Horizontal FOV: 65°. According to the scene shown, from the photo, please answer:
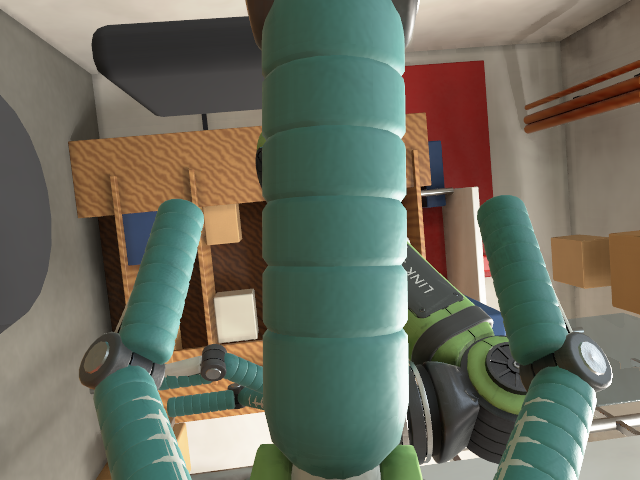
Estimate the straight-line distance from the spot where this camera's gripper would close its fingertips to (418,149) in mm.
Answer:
2745

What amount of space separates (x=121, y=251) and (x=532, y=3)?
2467 millimetres

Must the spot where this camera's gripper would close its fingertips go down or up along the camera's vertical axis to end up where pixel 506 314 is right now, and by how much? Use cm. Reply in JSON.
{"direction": "down", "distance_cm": 4.4}

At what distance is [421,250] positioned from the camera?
278.0cm

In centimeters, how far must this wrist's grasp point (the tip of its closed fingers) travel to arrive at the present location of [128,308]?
6.8

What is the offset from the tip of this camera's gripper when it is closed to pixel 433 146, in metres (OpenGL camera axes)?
(0.682, 0.541, -2.936)

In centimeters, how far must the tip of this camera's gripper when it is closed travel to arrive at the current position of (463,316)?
25.1

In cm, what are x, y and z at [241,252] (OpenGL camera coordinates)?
(-46.9, -7.5, -302.6)

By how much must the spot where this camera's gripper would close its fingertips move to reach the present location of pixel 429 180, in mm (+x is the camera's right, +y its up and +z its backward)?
(600, 303, -2668)

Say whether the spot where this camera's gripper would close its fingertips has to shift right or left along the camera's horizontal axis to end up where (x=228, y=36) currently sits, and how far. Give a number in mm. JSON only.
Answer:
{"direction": "left", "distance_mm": 139}

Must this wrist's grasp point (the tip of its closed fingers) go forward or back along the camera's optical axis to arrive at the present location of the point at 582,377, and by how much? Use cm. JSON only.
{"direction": "back", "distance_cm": 1.8}

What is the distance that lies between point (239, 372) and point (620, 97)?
2.670m

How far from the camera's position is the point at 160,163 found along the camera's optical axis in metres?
2.664

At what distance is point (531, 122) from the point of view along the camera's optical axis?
127.46 inches

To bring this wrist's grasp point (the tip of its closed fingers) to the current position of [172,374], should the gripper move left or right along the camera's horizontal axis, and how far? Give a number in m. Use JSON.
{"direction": "left", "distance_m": 0.084}

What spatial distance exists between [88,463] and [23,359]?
0.807m

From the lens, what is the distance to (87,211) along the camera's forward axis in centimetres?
264.8

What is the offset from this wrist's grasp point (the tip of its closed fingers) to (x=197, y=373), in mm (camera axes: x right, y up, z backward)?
(-71, -98, -145)

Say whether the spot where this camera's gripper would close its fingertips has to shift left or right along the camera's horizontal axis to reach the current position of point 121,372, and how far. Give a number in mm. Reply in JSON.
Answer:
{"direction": "left", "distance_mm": 51}

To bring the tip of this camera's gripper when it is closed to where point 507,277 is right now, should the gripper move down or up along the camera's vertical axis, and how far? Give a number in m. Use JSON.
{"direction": "down", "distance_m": 0.035}
